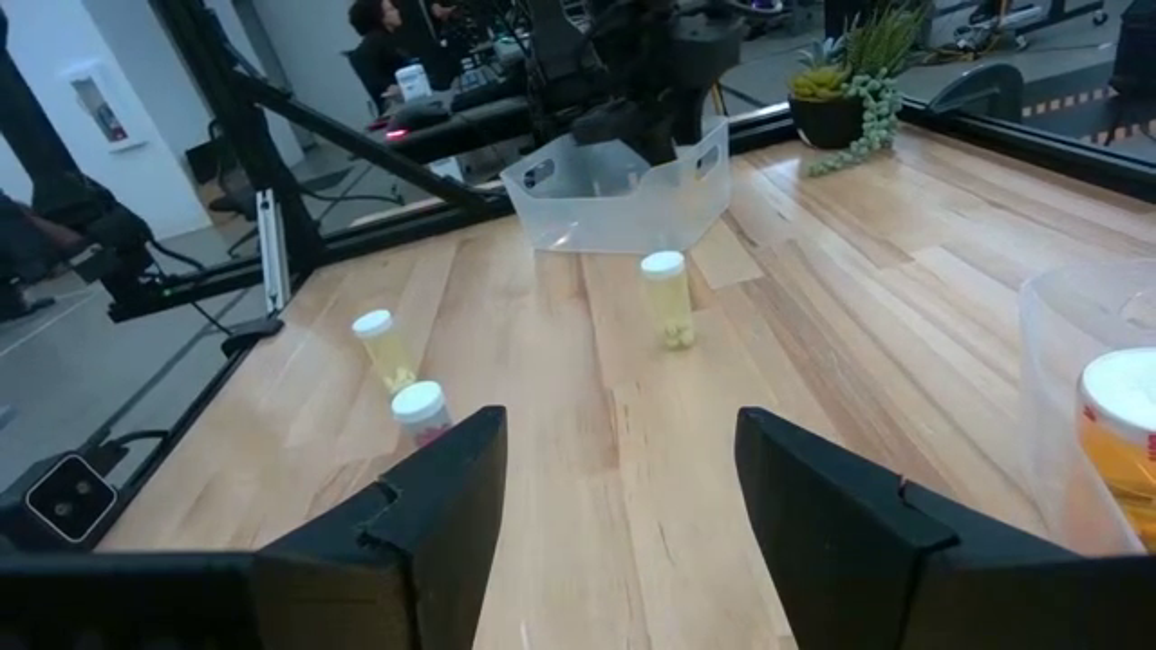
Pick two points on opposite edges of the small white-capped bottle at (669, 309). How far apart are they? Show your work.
Real size ≈ 6.7 cm
Endpoints: (661, 251), (675, 350)
Size in pixels = √((675 - 661)² + (350 - 251)²) = 100 px
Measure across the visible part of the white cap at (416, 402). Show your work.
Real size ≈ 2.6 cm
Endpoints: (393, 415), (441, 390)
Size in pixels = √((441 - 393)² + (415 - 390)²) = 54 px
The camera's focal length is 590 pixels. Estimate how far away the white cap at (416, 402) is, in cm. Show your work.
Depth = focal length × real size / size in pixels = 590 × 2.6 / 54 = 28.4 cm
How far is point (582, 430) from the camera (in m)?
0.340
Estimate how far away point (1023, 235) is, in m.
0.397
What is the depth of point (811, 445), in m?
0.087
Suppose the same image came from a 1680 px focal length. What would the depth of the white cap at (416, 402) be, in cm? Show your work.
Depth = focal length × real size / size in pixels = 1680 × 2.6 / 54 = 80.9 cm
